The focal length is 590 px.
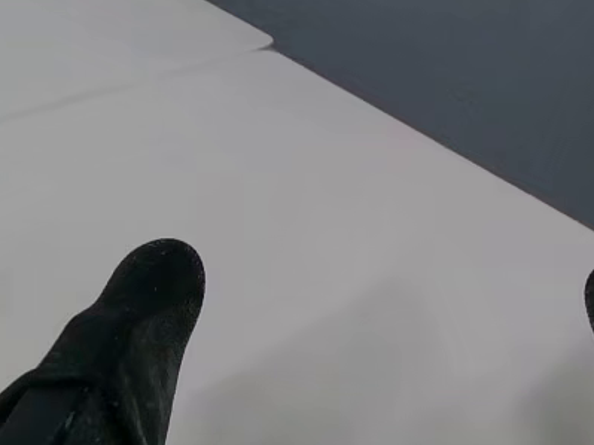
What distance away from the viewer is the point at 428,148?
252 mm

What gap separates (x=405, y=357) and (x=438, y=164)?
0.363 feet

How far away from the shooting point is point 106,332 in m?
0.07

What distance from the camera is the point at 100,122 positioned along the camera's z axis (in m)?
0.29

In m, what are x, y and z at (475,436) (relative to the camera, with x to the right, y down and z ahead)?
(0.041, 0.049, 0.129)

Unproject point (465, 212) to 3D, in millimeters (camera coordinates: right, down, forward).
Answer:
(61, -4, 210)

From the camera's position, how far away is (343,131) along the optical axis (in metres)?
0.27

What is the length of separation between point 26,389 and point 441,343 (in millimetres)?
113

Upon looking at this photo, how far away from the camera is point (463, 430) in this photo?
131 mm

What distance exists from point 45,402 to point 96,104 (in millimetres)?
269

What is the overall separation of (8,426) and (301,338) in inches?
3.98

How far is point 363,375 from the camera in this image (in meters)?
0.15

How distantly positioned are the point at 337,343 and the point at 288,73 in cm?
21.2

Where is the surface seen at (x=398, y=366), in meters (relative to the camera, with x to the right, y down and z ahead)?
(0.026, 0.037, 0.148)

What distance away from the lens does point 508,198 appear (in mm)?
215

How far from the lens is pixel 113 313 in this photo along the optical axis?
7.7 centimetres

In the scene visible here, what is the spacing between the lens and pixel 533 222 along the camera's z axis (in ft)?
0.66
